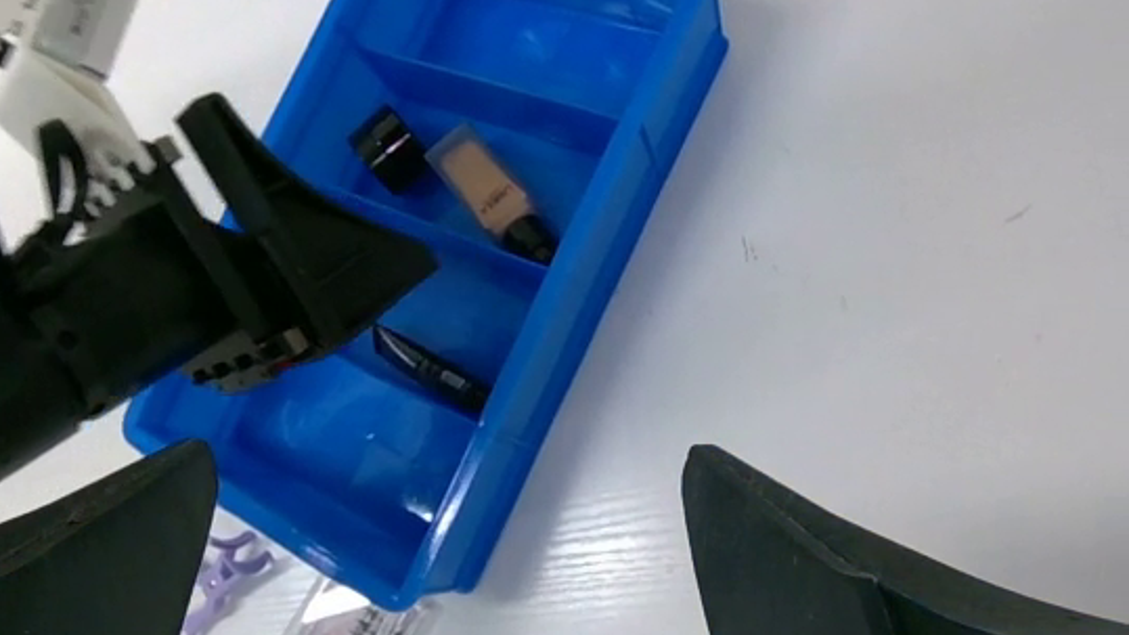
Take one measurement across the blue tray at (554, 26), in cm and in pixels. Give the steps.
Actual span ≈ 20.5 cm
Opposite edges: (267, 132), (608, 298)
Span in the image = √((608 − 267)² + (298 − 132)²) = 379 px
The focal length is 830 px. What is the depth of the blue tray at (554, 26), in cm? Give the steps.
Distance = focal length × actual span / span in the image = 830 × 20.5 / 379 = 44.9 cm
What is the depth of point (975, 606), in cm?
7.6
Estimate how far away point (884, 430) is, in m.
0.383
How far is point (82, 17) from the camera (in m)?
0.276
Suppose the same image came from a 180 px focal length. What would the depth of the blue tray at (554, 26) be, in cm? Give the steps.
Distance = focal length × actual span / span in the image = 180 × 20.5 / 379 = 9.7 cm
